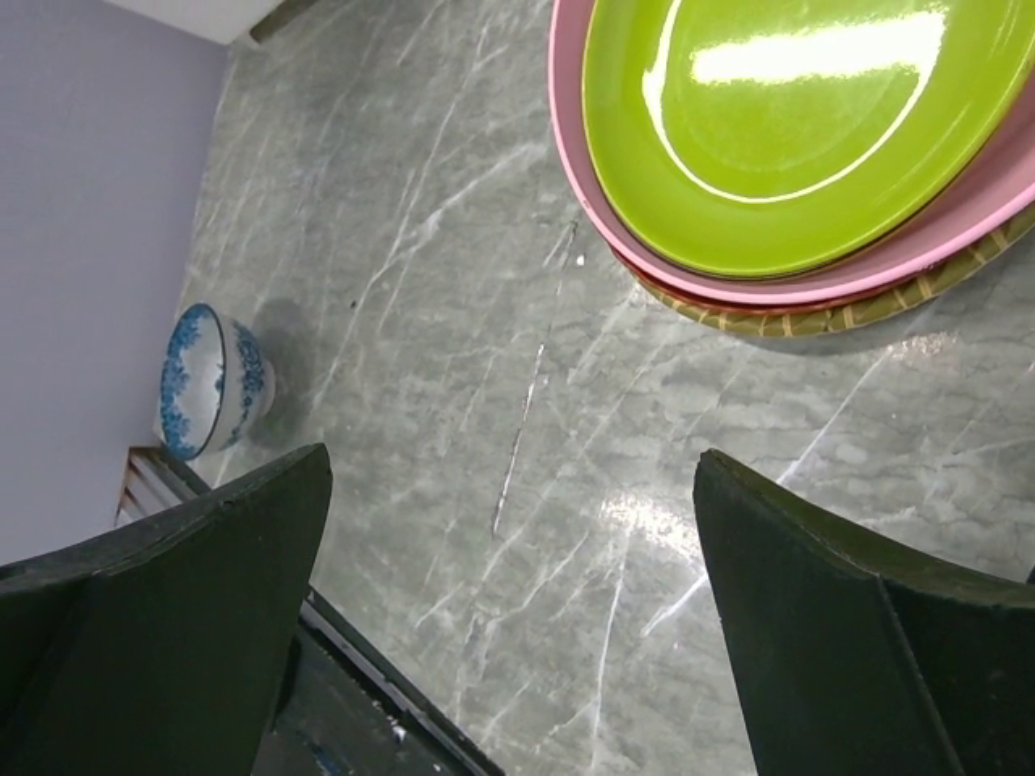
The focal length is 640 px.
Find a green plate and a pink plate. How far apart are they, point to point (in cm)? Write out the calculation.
Green plate: pixel (767, 133), depth ≈ 21.2 cm
Pink plate: pixel (990, 193), depth ≈ 16.5 cm
Difference across the image ≈ 5.4 cm
Depth difference = 21.2 - 16.5 = 4.7 cm
Total distance = √(difference across the image² + depth difference²) = √(5.4² + 4.7²) = 7.2 cm
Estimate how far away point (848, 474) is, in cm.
22.5
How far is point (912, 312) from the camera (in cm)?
21.6
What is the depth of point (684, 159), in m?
0.231
